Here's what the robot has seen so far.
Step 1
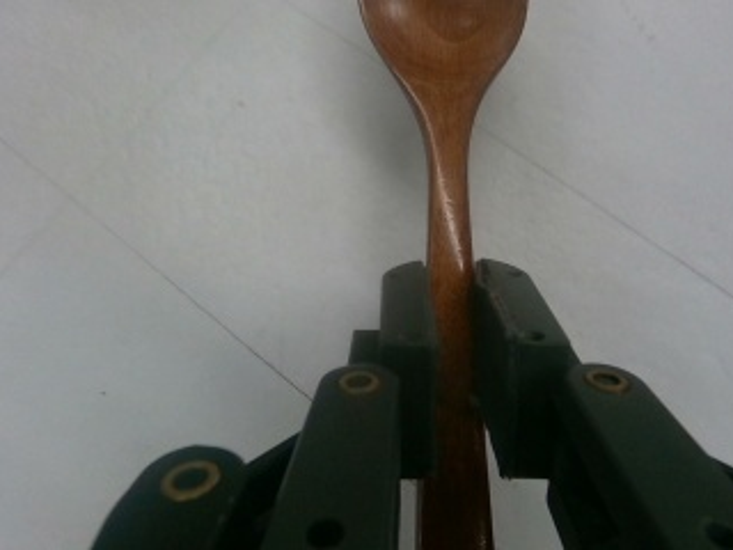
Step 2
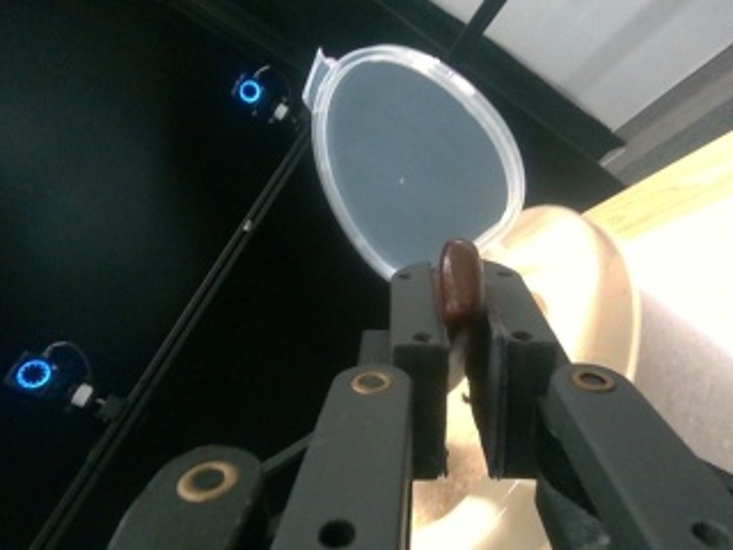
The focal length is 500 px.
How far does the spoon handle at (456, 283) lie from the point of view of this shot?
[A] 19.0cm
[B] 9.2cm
B
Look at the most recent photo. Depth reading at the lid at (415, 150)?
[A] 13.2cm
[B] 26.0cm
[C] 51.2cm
B
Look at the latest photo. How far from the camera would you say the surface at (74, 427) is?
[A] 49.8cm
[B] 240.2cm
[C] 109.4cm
C
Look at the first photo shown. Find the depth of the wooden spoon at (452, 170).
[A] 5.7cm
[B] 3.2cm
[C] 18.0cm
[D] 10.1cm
D
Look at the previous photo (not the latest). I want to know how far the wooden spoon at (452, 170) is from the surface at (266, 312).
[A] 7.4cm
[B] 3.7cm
A
